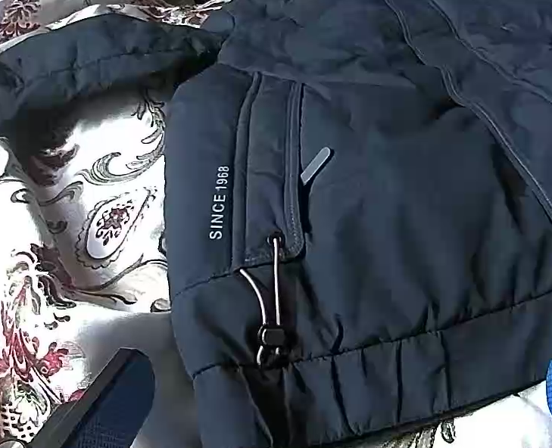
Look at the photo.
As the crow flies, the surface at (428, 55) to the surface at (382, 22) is 8.4 cm.
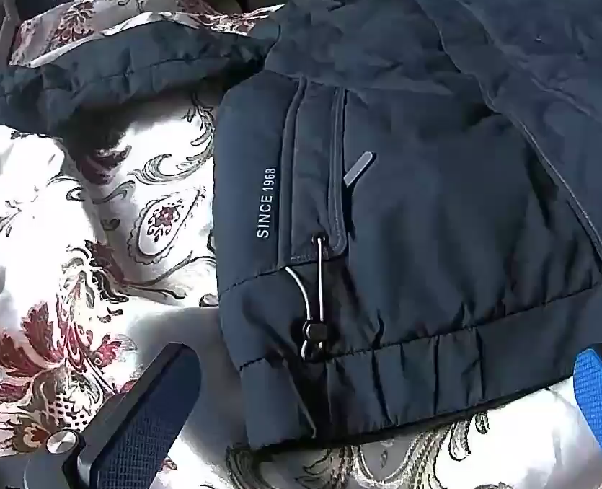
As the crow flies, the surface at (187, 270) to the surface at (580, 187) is 24.3 cm.
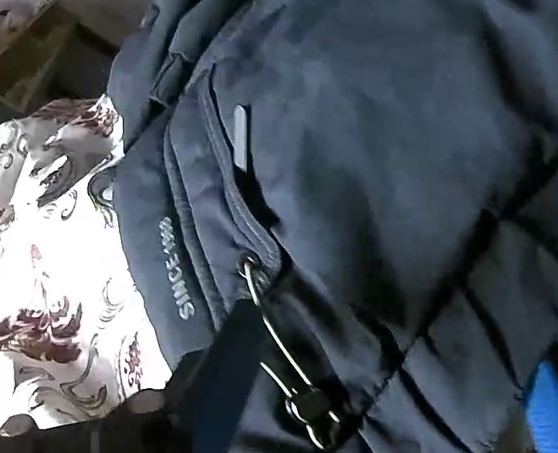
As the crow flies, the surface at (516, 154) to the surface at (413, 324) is 4.7 cm.
